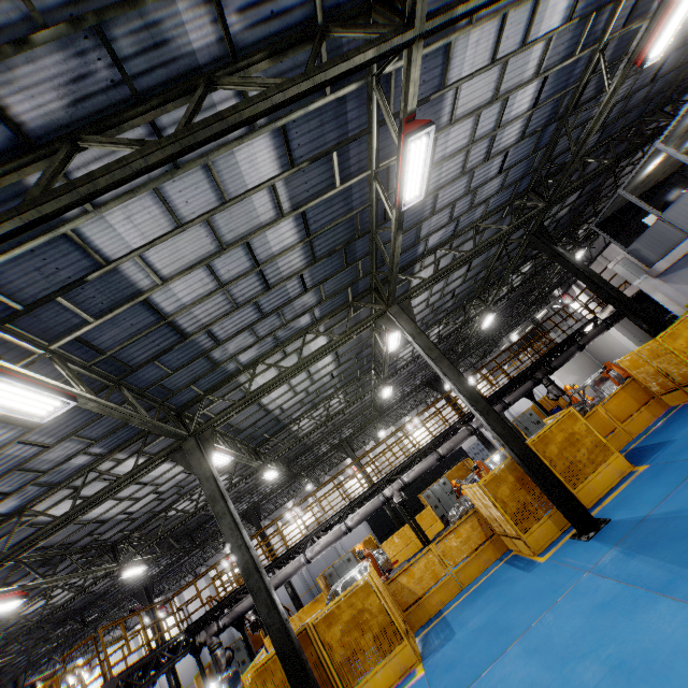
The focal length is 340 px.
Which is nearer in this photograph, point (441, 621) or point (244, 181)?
point (244, 181)

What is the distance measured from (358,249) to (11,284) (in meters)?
7.54

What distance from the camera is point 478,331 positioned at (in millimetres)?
29266

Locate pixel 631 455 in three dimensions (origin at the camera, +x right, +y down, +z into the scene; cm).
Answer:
(921, 357, 1102)

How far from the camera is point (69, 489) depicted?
1066 centimetres

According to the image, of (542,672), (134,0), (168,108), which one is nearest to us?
(134,0)

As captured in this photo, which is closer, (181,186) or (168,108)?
(168,108)

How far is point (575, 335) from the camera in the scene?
1778 cm

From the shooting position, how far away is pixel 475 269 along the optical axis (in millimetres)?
17141

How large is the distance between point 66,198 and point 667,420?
16499 mm

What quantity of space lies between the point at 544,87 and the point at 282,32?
8205mm

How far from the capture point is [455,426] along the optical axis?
53.5 ft

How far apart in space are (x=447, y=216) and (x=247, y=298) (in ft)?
24.0

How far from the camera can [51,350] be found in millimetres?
6430

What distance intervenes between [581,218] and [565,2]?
1699 cm

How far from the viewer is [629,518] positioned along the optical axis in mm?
7816

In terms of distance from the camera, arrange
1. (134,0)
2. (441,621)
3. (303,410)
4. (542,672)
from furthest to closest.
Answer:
(303,410) → (441,621) → (542,672) → (134,0)

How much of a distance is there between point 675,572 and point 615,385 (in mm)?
14209

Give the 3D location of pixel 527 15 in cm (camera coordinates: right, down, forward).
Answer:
(386, -692, 725)

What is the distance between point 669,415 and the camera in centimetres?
1185

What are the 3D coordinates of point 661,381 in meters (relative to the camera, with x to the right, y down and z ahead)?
(11.39, 1.33, 12.34)

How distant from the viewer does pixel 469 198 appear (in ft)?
37.9

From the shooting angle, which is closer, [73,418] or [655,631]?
[655,631]
